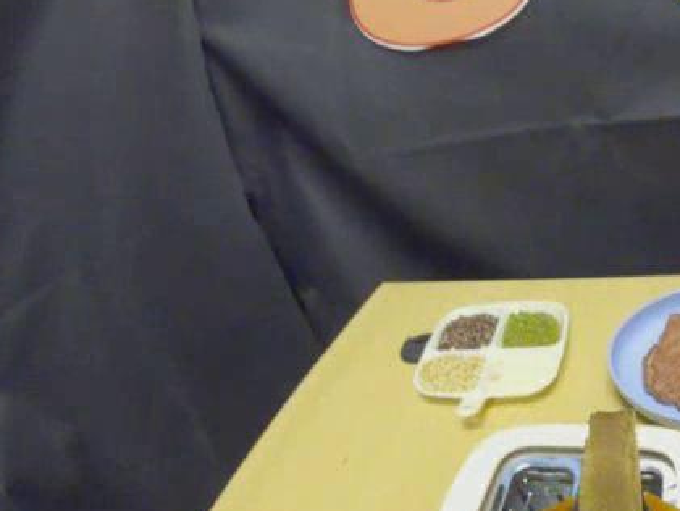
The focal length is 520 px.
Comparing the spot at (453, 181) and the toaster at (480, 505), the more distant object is the spot at (453, 181).
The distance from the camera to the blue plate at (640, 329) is 17.8 in.
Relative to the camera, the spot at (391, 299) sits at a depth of 29.2 in.
